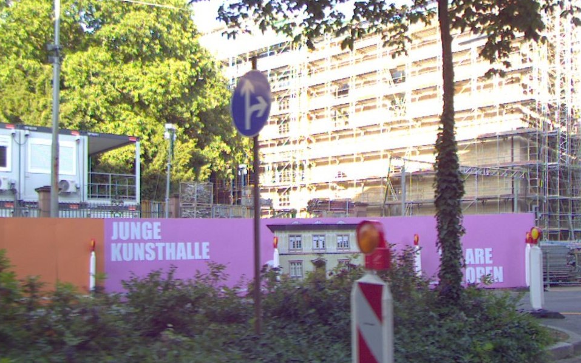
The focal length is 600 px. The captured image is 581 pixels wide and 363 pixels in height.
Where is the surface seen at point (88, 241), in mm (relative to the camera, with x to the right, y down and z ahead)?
(-4733, 1337, 13703)

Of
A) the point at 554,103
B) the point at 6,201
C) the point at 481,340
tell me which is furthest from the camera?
the point at 554,103

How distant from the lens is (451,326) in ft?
21.7

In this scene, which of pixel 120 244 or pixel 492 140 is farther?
pixel 492 140

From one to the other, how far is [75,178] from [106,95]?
1355cm

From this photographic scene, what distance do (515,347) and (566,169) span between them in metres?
40.4

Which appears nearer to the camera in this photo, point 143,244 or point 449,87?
point 449,87

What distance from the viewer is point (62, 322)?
5052mm

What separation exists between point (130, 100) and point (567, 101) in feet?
95.4

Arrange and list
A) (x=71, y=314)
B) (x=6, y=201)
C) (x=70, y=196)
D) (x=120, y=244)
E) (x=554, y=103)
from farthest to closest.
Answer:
(x=554, y=103) → (x=70, y=196) → (x=6, y=201) → (x=120, y=244) → (x=71, y=314)

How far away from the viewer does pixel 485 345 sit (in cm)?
650

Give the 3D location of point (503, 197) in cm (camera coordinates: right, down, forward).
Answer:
(1456, 113, 4179)

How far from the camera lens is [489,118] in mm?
42823

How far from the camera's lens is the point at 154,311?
239 inches

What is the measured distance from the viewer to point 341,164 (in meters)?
51.0

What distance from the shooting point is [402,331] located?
631 cm

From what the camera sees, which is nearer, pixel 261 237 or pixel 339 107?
pixel 261 237

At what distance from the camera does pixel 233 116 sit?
5.60m

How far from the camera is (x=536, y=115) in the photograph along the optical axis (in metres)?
45.7

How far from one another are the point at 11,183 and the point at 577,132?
34996 mm

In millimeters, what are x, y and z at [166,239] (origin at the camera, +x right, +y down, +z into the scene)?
(-3099, 1398, 14729)

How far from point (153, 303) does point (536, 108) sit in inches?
1636

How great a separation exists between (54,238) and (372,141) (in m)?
38.0
